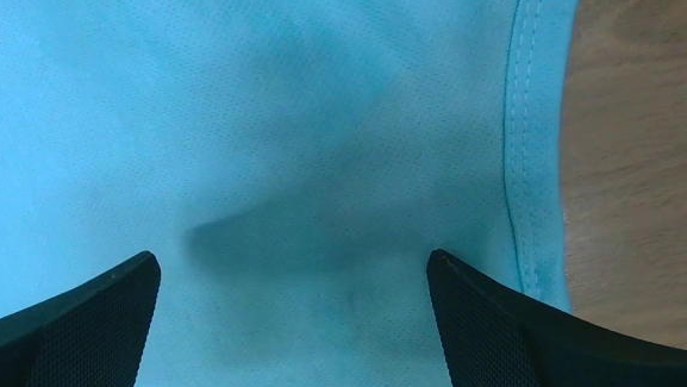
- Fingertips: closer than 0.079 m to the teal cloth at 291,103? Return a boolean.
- True
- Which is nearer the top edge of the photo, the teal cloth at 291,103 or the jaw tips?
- The teal cloth at 291,103
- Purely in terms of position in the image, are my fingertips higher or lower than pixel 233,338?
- Higher
